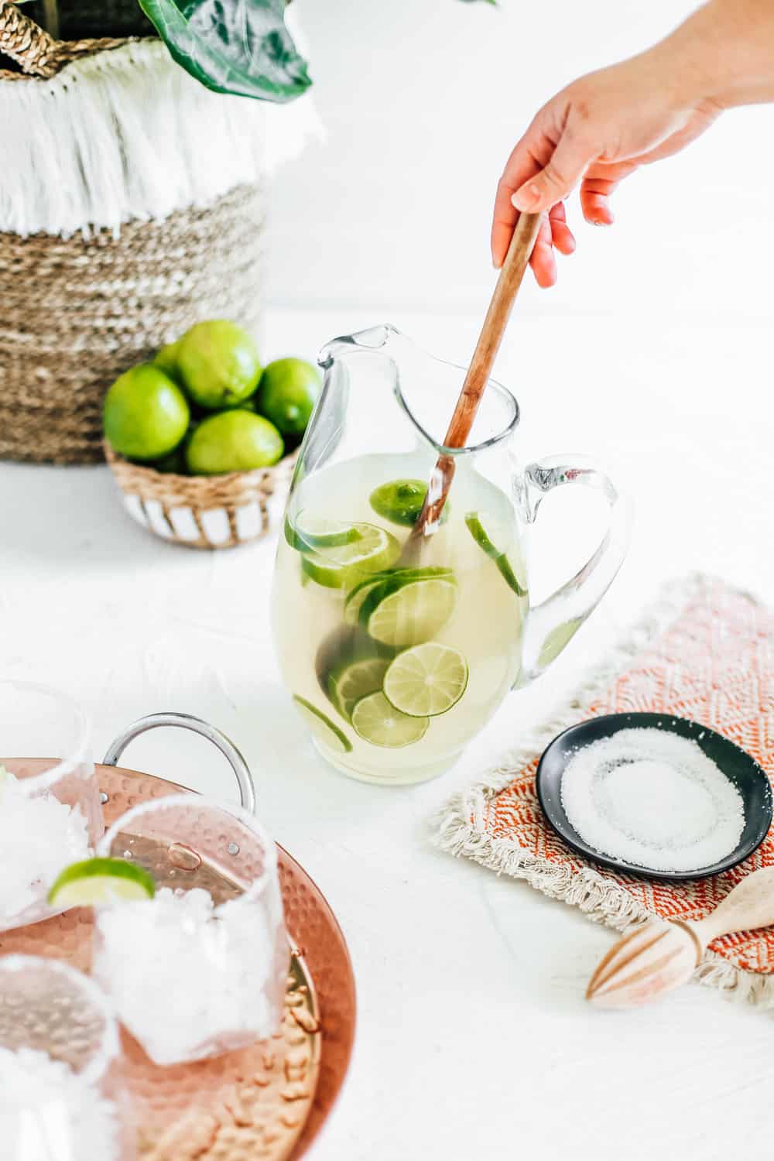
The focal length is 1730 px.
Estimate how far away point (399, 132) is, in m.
1.423
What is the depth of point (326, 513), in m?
0.903
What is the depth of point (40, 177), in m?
1.094
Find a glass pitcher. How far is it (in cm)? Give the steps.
Location: (412, 587)
Edge pixels: (405, 782), (426, 354)
Size in pixels = √((426 − 405)² + (782 − 354)²) = 429 px
Physical size ≈ 22.2 cm
Depth = focal length × physical size / size in pixels = 1730 × 22.2 / 429 = 89.5 cm
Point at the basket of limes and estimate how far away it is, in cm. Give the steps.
Location: (207, 436)
Edge pixels: (162, 538), (251, 336)
Size in pixels = √((251 − 162)² + (538 − 336)²) = 221 px
Physical size ≈ 14.6 cm
Depth = focal length × physical size / size in pixels = 1730 × 14.6 / 221 = 114.3 cm
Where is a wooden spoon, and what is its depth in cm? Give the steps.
Location: (479, 367)
Edge pixels: (407, 543), (532, 214)
Size in pixels = √((532 − 407)² + (543 − 214)²) = 352 px
Physical size ≈ 17.5 cm
Depth = focal length × physical size / size in pixels = 1730 × 17.5 / 352 = 86.0 cm
